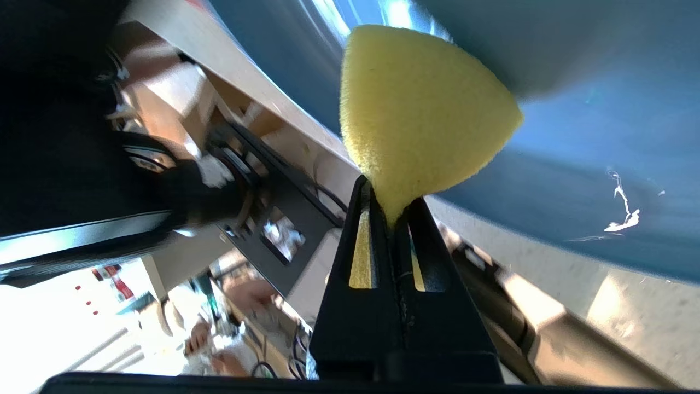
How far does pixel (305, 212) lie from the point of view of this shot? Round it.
40 cm.
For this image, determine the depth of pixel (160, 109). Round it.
213 cm.
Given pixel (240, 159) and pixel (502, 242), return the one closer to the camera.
Pixel (502, 242).
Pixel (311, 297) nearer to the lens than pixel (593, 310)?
No.
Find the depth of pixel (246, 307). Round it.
170 cm.
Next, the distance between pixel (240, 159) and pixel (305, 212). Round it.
10 cm.
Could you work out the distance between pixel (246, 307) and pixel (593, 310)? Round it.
169 cm.
